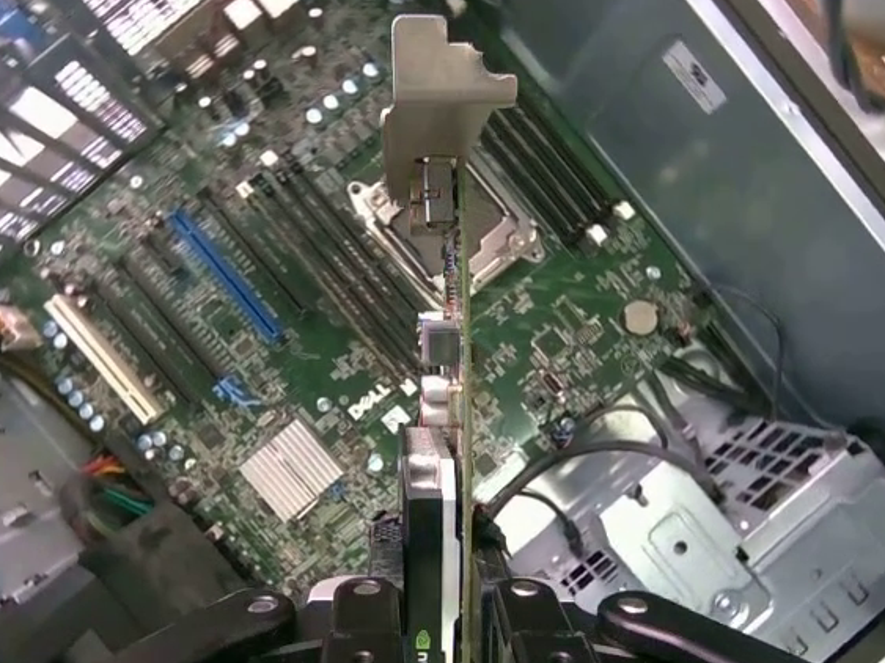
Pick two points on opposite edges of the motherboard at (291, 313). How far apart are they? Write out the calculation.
Actual size ≈ 30.7 cm
Opposite edges: (132, 440), (552, 107)
Size in pixels = √((552 − 132)² + (440 − 107)²) = 536 px
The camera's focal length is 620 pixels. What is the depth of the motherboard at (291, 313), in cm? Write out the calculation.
Distance from the camera = focal length × actual size / size in pixels = 620 × 30.7 / 536 = 35.5 cm
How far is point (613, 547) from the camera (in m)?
0.279
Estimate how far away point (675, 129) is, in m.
0.282
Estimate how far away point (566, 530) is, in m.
0.369
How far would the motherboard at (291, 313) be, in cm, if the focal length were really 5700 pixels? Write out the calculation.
Distance from the camera = focal length × actual size / size in pixels = 5700 × 30.7 / 536 = 326.5 cm
